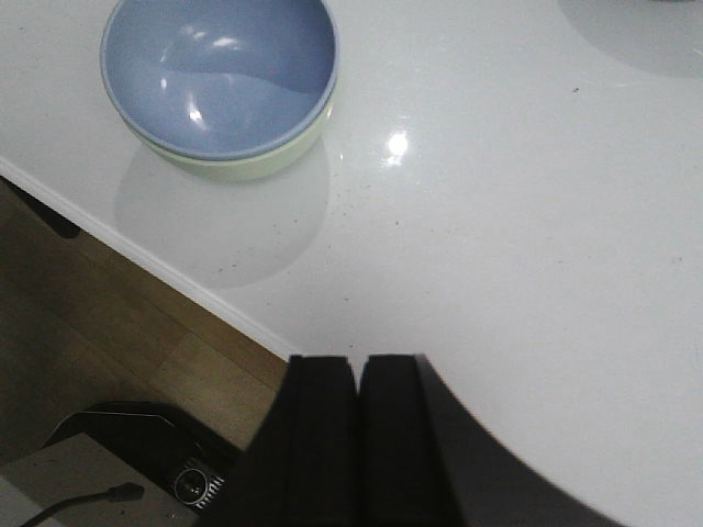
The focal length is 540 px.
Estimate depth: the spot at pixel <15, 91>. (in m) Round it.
0.39 meters
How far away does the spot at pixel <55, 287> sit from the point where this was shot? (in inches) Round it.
44 inches
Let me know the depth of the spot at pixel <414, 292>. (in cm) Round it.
33 centimeters
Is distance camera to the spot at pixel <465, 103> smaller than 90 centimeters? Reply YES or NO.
YES
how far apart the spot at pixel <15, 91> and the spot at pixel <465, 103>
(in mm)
320 millimeters
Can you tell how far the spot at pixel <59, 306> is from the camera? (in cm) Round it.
111 centimeters
